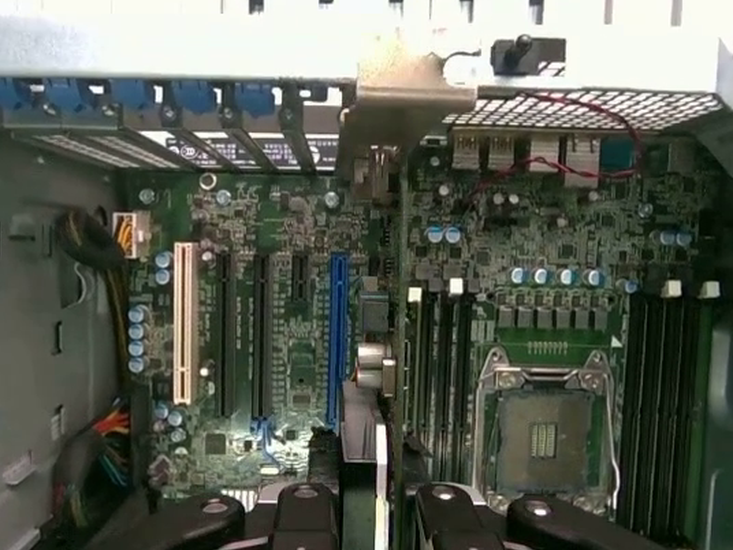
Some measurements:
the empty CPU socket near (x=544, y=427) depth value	30.2 cm
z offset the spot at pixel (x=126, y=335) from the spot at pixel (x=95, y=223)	4.4 cm
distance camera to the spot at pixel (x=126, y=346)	28.7 cm
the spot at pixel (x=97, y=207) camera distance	27.0 cm
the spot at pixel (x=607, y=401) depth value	29.9 cm
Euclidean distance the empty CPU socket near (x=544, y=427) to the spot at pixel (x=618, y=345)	6.1 cm
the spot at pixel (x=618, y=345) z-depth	30.3 cm
